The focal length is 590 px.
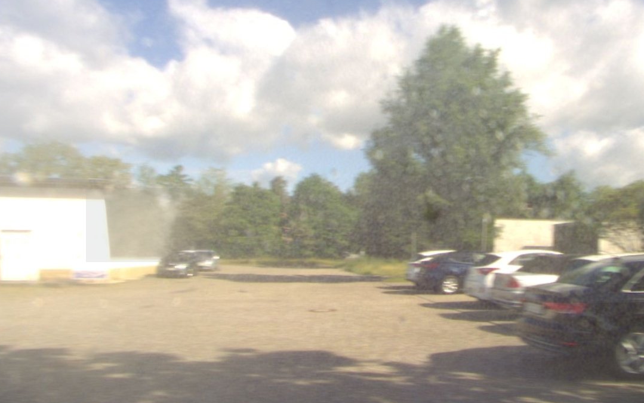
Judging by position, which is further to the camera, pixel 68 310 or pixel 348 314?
pixel 68 310

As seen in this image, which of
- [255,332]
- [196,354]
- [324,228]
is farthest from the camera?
[324,228]

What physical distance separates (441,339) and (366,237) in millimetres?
52215

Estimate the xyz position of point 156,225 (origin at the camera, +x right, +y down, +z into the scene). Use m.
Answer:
(-10.09, 1.49, 37.32)

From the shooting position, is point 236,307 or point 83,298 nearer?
point 236,307

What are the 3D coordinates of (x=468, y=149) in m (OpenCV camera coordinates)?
(7.27, -2.48, 28.79)

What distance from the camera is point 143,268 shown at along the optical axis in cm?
3371

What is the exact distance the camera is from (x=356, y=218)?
7626 centimetres

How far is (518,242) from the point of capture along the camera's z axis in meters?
54.5

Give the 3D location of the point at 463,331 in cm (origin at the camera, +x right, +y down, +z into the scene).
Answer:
(273, 240, 1092)

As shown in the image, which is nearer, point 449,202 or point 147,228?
point 449,202

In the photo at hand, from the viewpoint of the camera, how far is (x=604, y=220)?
2077cm

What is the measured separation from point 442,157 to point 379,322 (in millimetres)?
16217

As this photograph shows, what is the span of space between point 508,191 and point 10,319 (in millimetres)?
20613

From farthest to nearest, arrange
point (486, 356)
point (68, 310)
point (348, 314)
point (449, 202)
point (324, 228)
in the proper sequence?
point (324, 228) > point (449, 202) > point (68, 310) > point (348, 314) > point (486, 356)

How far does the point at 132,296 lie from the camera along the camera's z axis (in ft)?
65.8

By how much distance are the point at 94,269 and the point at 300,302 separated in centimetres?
1101

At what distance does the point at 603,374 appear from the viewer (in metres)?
6.92

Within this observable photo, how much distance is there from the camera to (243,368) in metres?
8.06

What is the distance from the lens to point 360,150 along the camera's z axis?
1162 inches

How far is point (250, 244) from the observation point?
74.2 meters

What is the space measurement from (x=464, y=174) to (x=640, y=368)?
80.5 ft

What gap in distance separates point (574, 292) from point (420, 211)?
18.8 metres
